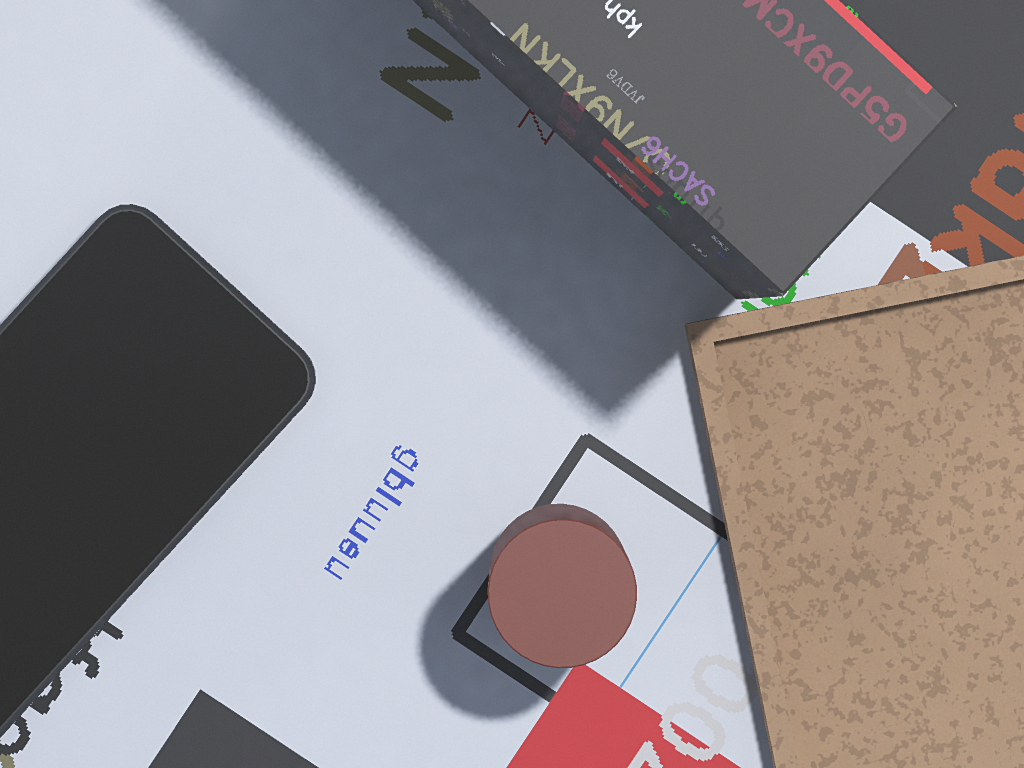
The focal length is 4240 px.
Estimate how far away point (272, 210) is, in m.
1.179
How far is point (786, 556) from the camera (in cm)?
117.8
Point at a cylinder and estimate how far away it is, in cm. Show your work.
Position in the image: (561, 586)
Endpoints: (488, 586), (636, 586)
Size in pixels = 636 − 488 = 148 px
Actual size ≈ 3.8 cm
Distance from the camera = focal length × actual size / size in pixels = 4240 × 3.8 / 148 = 108.9 cm
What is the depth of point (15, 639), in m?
1.173
